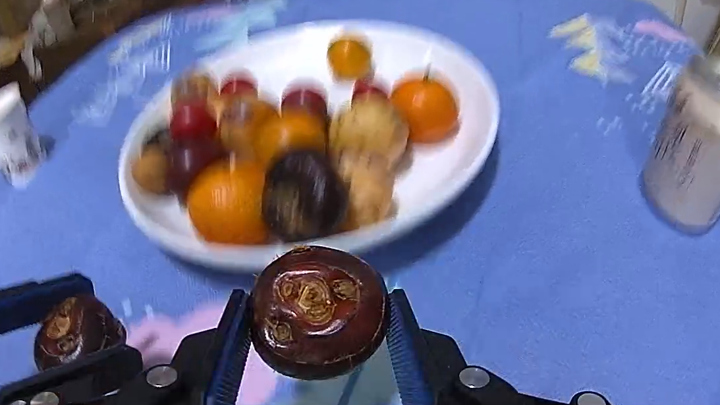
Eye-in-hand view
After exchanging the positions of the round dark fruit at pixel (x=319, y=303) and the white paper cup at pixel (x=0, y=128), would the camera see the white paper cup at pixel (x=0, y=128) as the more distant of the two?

no

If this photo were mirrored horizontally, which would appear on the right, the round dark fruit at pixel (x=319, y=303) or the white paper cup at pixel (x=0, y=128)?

the white paper cup

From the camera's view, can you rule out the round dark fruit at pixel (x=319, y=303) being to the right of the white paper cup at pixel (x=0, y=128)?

no

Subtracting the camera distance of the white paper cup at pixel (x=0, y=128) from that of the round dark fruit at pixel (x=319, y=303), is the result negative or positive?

negative

